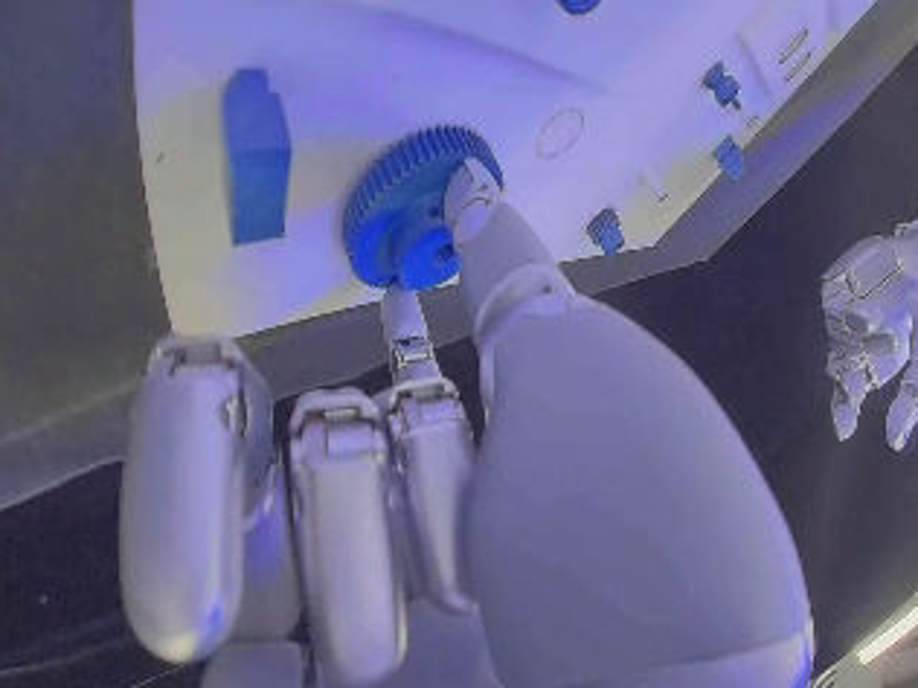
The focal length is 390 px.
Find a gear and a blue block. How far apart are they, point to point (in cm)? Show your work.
Gear: at (413, 207), depth ≈ 11.9 cm
Blue block: at (254, 155), depth ≈ 5.9 cm
Offset across the image ≈ 1.7 cm
Depth offset = 11.9 - 5.9 = 6.0 cm
Straight-line distance = √(offset across the image² + depth offset²) = √(1.7² + 6.0²) = 6.2 cm
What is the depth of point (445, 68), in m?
0.098
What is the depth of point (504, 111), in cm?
12.6
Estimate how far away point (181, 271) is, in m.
0.091
